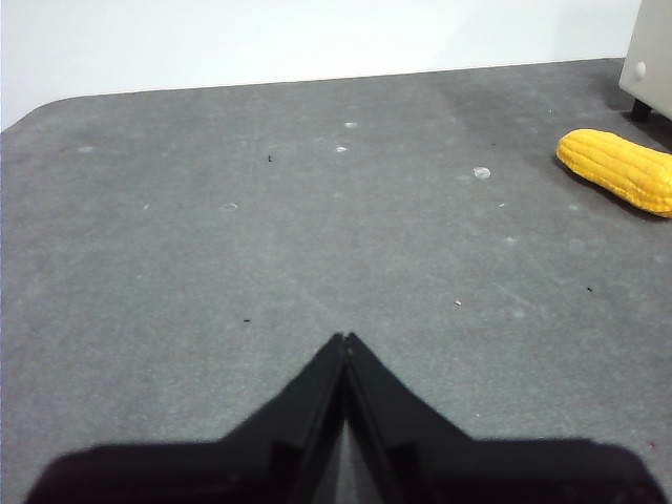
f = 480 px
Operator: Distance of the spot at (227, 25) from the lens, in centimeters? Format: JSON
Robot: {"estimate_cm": 67.0}
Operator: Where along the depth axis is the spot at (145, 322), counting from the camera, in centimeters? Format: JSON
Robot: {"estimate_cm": 29.7}
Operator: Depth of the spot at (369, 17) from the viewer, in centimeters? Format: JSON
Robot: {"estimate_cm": 68.0}
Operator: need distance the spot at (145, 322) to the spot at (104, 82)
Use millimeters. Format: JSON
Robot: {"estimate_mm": 545}
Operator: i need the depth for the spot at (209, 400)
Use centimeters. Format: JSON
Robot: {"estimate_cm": 24.8}
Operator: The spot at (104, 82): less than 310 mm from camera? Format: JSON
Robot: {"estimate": false}
